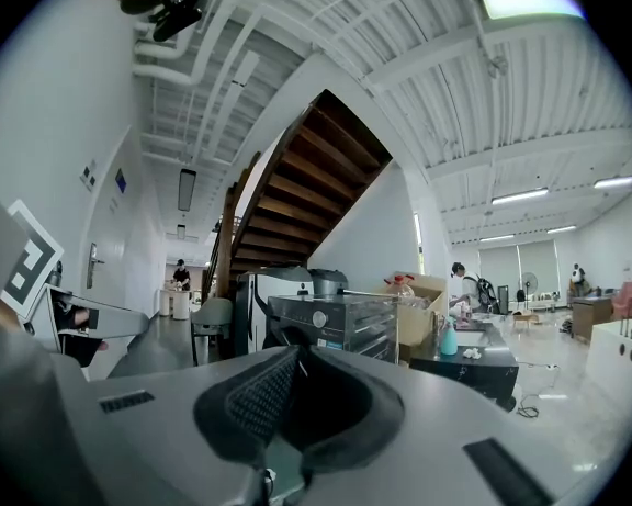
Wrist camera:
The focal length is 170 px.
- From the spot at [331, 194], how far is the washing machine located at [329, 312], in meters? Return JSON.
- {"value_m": 1.82}
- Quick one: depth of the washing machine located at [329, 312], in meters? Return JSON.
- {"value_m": 0.59}
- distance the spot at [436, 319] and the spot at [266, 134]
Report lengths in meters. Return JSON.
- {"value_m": 2.15}
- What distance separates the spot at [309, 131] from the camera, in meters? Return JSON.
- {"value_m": 1.42}
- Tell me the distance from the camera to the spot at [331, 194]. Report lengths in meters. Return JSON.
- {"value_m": 2.11}
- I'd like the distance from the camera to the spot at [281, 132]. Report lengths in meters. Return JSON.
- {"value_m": 1.41}
